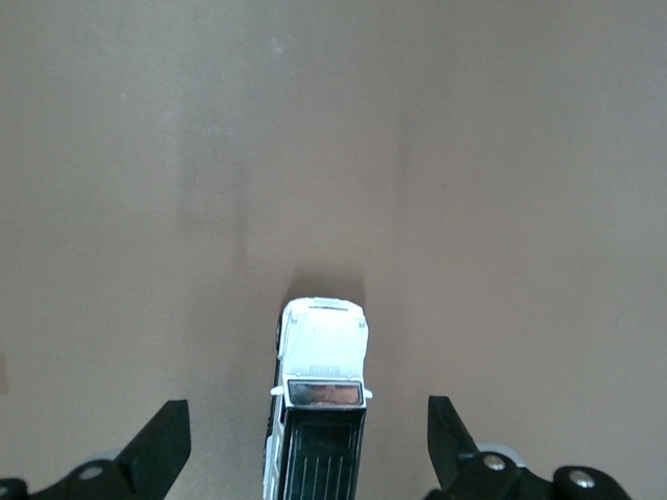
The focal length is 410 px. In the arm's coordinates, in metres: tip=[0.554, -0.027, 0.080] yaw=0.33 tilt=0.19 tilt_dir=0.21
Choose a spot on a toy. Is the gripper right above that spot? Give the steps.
Toy: at (321, 406)
Going straight down, the gripper lands at: (298, 357)
Offset right in the picture ≈ 0.010 m
Offset up in the picture ≈ -0.023 m
Picture right, in the arm's axes = (cos(yaw), sin(yaw)) = (cos(0.33), sin(0.33)) = (0.946, 0.324)
Picture up, in the arm's axes = (-sin(yaw), cos(yaw)) = (-0.324, 0.946)
Move = offset right * picture right + offset up * picture up = 0.010 * (0.946, 0.324) + (-0.023) * (-0.324, 0.946) = (0.017, -0.019) m
Target = tip + move = (0.554, -0.027) + (0.017, -0.019) = (0.571, -0.046) m
Length of the move = sqrt(0.017^2 + (-0.019)^2) = 0.025 m
Lined up (within 0.02 m)? 0.025 >= 0.02, so no
